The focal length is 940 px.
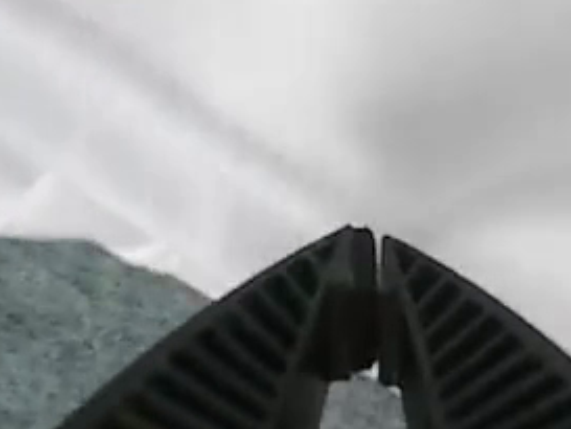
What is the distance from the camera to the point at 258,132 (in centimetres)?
14.9

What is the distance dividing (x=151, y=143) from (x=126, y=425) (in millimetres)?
66

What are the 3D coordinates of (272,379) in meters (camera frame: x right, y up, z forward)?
(-0.001, -0.017, 0.104)

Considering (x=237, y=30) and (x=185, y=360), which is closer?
(x=185, y=360)

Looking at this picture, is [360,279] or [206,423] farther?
[360,279]

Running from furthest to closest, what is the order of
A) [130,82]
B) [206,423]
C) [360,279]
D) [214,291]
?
[214,291] > [130,82] > [360,279] > [206,423]

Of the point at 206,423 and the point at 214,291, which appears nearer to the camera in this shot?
the point at 206,423

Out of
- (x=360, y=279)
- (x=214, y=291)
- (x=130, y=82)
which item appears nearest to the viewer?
(x=360, y=279)

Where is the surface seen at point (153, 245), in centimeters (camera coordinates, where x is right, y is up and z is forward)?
(-2.2, -0.5, 16.8)

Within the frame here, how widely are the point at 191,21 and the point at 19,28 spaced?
0.025 m

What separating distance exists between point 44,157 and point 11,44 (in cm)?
2.1

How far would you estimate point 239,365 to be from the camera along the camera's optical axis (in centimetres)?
10.6

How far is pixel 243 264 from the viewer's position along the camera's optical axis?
168 millimetres

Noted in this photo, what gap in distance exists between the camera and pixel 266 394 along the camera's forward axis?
10.3 cm

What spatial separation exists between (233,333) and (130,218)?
58 mm

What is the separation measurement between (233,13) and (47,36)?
0.092 ft

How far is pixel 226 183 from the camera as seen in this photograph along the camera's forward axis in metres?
0.157

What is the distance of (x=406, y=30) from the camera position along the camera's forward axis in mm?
132

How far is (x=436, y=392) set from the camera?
3.97 inches

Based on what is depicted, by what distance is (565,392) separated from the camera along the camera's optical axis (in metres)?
0.098

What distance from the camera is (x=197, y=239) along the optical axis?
0.544 feet

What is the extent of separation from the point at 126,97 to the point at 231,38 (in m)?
0.020

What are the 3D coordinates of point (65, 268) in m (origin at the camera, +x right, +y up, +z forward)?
(-0.038, -0.009, 0.176)
